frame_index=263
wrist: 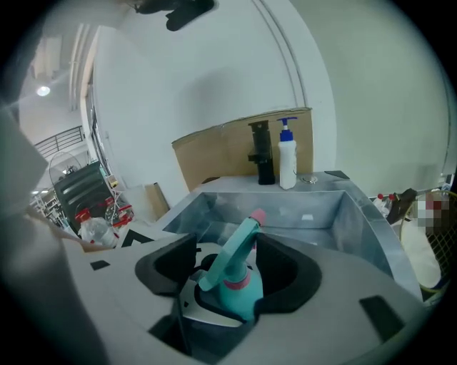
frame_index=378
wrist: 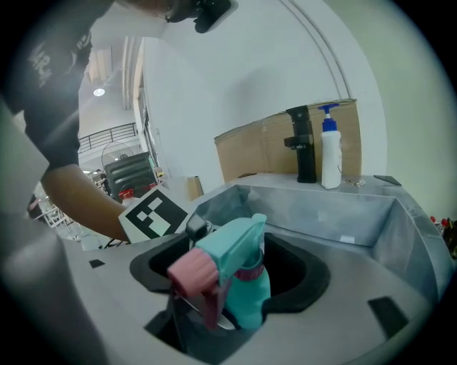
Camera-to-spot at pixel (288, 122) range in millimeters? Depth: 295 mm.
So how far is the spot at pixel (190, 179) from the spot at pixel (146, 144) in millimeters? Best guess: 4614 mm.
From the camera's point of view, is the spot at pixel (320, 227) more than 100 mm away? Yep
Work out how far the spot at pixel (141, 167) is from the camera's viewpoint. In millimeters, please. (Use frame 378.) It's 943 mm away.
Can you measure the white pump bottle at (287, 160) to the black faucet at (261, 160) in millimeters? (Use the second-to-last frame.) That's roughly 94 mm.
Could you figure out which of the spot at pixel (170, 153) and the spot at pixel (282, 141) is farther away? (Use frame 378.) The spot at pixel (170, 153), I'd say.
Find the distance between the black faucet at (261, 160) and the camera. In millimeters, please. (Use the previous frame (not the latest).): It's about 177 mm away.
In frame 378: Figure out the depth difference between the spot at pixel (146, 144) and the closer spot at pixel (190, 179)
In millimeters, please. The gap is 2966 mm.
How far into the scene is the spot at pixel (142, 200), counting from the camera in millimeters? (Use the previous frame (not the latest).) I'd estimate 830 mm.
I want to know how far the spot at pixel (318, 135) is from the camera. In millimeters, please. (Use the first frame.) I'd say 265 mm.
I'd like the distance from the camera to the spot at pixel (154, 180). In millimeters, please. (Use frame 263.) I'd say 777 mm.
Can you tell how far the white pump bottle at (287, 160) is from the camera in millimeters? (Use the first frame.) Roughly 224 mm from the viewpoint.
